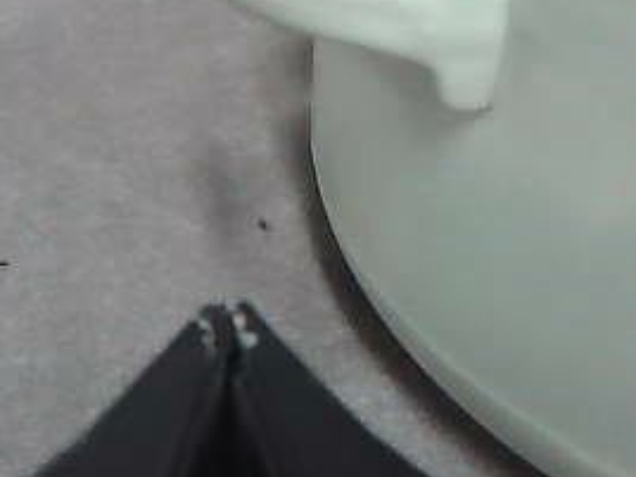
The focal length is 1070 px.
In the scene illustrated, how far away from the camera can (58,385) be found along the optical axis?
0.259 m

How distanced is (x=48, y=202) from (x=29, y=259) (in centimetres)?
2.4

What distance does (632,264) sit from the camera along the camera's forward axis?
172 millimetres

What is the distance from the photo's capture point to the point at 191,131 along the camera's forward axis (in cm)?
33.4

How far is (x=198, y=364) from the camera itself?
0.113 meters

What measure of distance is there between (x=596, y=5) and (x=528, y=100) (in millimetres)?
21

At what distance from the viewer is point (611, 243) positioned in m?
0.172

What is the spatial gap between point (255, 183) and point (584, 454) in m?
0.140

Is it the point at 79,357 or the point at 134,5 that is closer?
the point at 79,357

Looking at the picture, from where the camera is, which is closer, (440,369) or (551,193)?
(551,193)

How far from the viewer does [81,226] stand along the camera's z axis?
302mm

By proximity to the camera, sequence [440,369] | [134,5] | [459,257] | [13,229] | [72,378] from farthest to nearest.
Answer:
[134,5]
[13,229]
[72,378]
[440,369]
[459,257]

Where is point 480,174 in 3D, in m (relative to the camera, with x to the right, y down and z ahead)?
(0.027, -0.011, 0.184)

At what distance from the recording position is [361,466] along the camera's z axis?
93mm

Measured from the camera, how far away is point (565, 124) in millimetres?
165

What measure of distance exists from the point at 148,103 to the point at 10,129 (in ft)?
0.147

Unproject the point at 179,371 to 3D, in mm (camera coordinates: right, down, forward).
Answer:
(-14, 13, 111)

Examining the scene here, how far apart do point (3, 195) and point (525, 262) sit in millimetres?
179

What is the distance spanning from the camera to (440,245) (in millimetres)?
203

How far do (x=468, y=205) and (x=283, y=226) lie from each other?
0.116 metres

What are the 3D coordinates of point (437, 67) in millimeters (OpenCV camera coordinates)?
(19, -27, 167)

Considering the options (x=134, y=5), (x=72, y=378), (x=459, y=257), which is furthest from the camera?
(x=134, y=5)

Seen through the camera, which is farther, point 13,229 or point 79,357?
point 13,229
